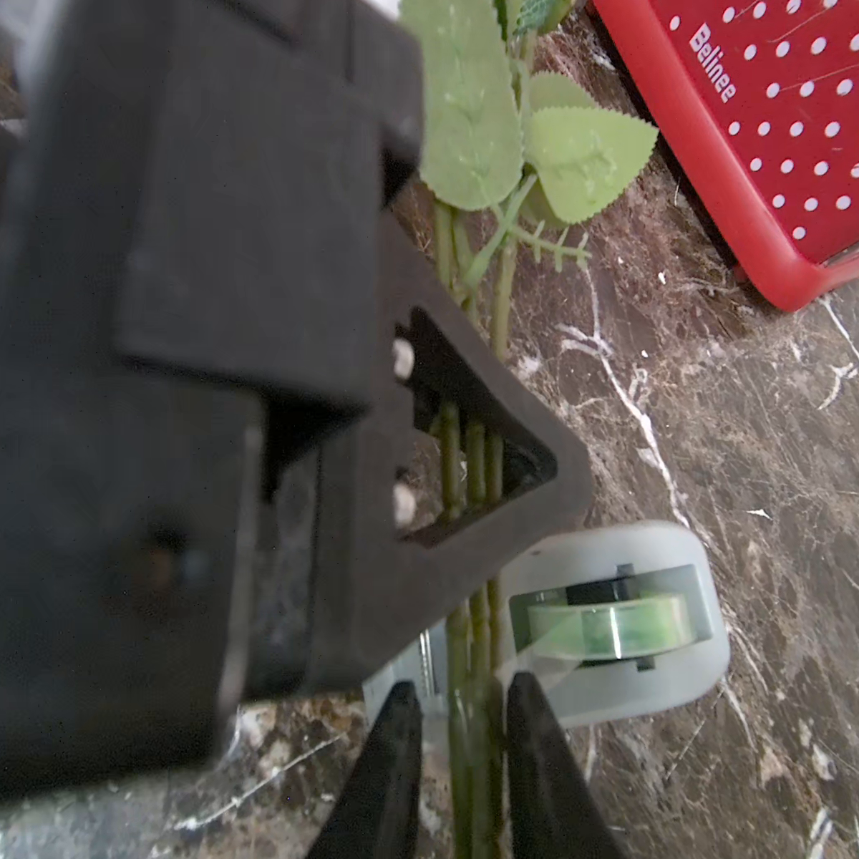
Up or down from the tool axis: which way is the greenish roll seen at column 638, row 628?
down
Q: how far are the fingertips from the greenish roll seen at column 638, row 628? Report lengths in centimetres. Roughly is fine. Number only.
6
